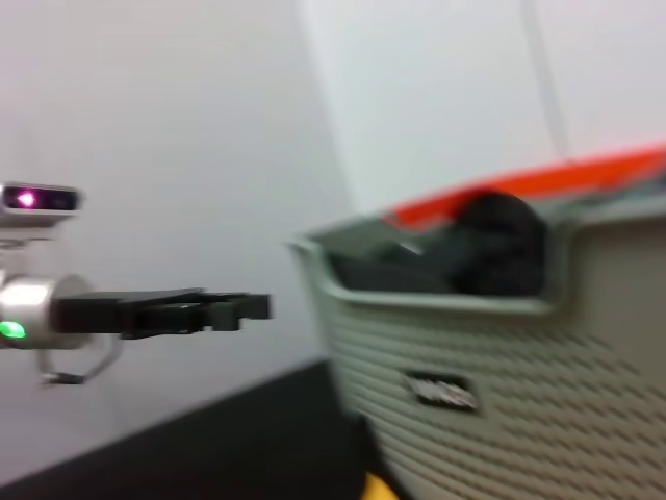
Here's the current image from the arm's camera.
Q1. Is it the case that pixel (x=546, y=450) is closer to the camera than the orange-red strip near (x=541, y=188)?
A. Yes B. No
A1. A

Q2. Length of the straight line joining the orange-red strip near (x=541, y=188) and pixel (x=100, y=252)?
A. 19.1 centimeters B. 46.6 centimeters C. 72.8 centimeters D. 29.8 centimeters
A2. B

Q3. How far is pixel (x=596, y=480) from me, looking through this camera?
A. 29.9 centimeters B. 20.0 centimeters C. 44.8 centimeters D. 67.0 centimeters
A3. A

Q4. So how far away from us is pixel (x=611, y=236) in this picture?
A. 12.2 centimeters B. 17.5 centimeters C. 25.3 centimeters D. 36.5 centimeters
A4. C

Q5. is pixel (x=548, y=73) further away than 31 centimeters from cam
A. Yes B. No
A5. A

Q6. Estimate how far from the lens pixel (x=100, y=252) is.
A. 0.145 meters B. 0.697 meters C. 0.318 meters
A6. B

